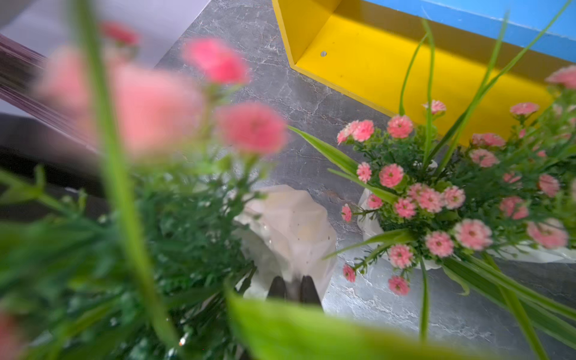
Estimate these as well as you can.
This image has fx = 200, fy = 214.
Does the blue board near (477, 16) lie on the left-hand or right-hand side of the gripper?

Right.

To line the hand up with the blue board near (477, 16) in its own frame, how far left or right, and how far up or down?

Right by 12.1 centimeters / up by 11.5 centimeters.

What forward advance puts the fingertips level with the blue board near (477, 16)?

Around 9.9 centimeters.

